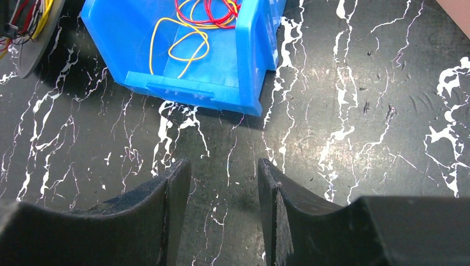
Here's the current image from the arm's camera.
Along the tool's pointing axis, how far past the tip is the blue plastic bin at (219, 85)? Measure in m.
0.090m

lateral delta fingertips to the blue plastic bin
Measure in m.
0.005m to the left

